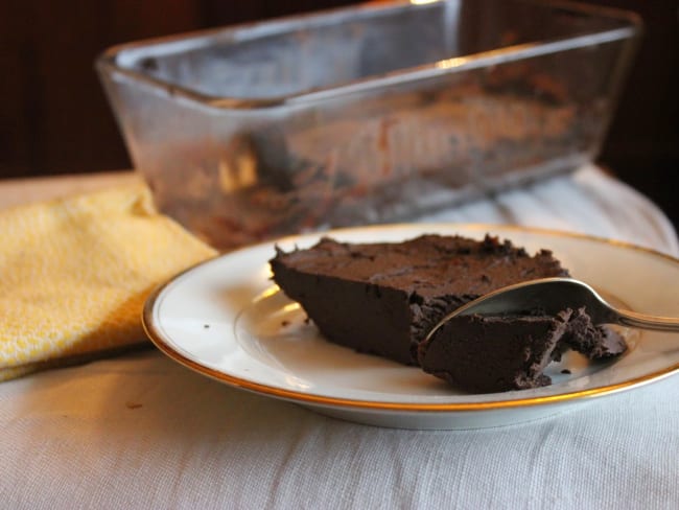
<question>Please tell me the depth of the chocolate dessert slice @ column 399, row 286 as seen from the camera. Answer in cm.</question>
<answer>It's about 44.4 centimetres away.</answer>
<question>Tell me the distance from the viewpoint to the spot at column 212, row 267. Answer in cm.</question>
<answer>I'd say 49.6 centimetres.</answer>
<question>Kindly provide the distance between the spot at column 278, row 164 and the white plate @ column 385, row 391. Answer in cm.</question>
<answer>17.7 centimetres</answer>
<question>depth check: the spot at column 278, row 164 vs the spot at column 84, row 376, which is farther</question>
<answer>The spot at column 278, row 164 is the more distant one.</answer>
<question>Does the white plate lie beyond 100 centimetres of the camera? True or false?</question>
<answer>false</answer>
